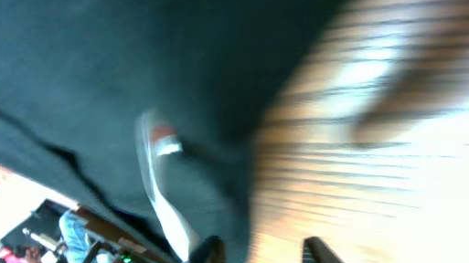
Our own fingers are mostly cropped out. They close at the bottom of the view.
Input: Which horizontal and vertical shift centers the end effector on the black fabric located at (97, 49), in centimetres? Just the number. Count right and up as positive.
Output: [-6.0, 5.7]
Input: Give the depth of the black fabric located at (97, 49) relative to the camera. (Unit: centimetres) Just the number.
Output: 10.7
